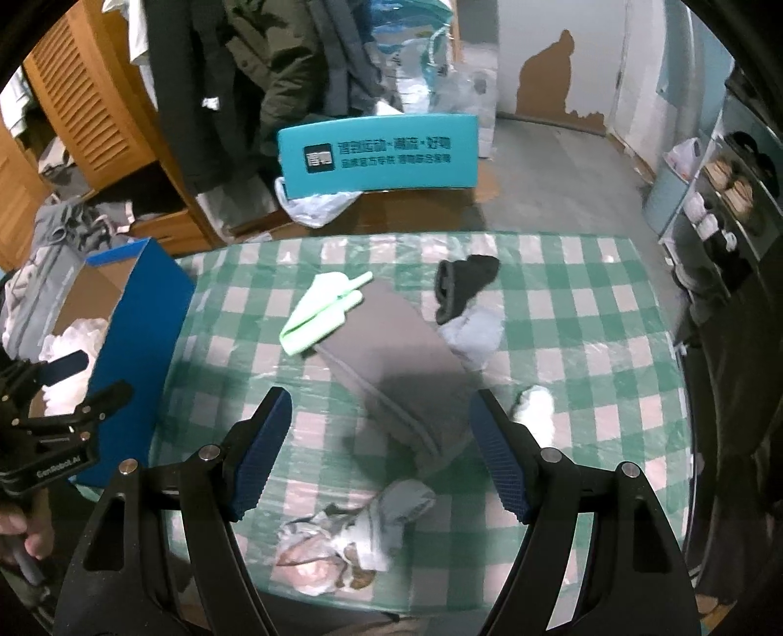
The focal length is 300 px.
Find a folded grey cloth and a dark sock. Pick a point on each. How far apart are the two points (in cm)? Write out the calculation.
Folded grey cloth: at (406, 372), depth ≈ 24.0 cm
Dark sock: at (460, 289), depth ≈ 28.1 cm
Gap in the image plane ≈ 9.0 cm
Depth gap = 28.1 - 24.0 = 4.1 cm
Total distance = √(gap in the image plane² + depth gap²) = √(9.0² + 4.1²) = 9.9 cm
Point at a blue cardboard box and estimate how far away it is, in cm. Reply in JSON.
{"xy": [147, 313], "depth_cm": 28.5}
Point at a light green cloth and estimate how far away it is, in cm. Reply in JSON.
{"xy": [323, 313], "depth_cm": 28.8}
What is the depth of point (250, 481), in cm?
7.0
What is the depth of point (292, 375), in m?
0.300
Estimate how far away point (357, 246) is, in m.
0.352
